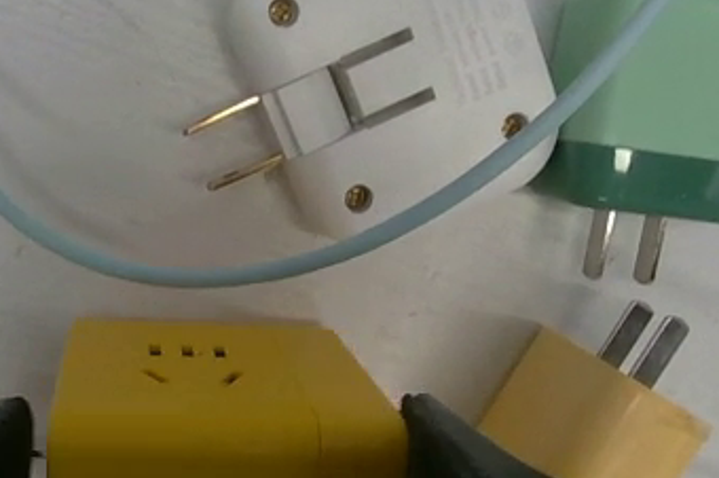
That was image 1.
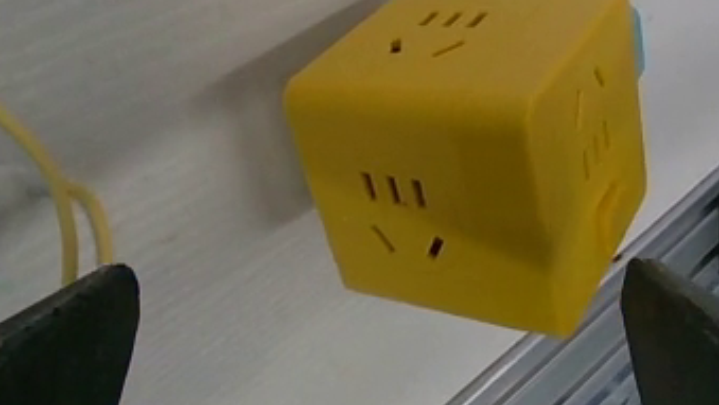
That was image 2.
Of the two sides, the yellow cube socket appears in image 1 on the left.
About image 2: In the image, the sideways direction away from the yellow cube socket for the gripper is left.
